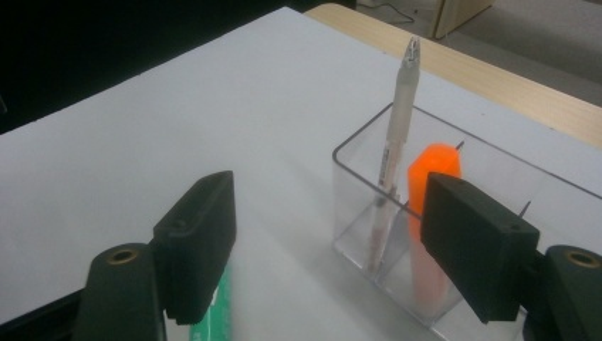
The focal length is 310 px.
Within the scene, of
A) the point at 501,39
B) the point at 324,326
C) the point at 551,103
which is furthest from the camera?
the point at 501,39

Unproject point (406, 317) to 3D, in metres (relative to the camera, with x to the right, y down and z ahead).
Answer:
(0.070, 0.097, 0.202)

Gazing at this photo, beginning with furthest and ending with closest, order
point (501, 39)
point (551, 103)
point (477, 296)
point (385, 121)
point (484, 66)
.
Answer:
point (501, 39) → point (484, 66) → point (551, 103) → point (385, 121) → point (477, 296)

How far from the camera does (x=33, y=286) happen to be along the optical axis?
9.06 inches

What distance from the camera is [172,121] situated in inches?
13.28

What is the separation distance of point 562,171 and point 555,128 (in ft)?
0.275

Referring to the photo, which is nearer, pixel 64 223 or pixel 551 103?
pixel 64 223

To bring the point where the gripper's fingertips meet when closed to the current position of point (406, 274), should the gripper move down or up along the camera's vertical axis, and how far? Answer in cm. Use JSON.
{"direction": "down", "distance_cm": 5.2}

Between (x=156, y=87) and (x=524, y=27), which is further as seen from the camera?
(x=524, y=27)

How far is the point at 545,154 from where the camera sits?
278mm

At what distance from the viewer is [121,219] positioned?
10.32 inches

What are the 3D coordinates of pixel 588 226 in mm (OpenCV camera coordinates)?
(132, 26, 141)

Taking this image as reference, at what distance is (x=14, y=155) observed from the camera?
318mm

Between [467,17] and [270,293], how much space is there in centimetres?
205.4

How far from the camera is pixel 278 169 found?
285mm

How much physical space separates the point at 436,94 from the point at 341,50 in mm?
139

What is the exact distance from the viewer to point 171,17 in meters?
0.581

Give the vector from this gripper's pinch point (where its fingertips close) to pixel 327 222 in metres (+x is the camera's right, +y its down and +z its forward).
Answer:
(0.013, 0.035, 0.137)

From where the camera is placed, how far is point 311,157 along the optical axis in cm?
29.3

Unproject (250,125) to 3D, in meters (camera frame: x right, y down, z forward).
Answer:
(-0.053, -0.047, 0.325)

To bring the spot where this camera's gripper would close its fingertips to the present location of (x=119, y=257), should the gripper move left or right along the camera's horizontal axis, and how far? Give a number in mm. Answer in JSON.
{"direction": "left", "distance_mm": 46}

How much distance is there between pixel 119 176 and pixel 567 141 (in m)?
0.422

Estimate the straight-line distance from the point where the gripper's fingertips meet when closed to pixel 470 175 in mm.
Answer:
104

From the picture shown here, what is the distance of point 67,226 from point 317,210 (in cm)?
21.3

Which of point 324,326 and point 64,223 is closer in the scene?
point 324,326

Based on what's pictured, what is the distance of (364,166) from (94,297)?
15.3 cm

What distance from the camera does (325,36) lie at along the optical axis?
0.430 meters
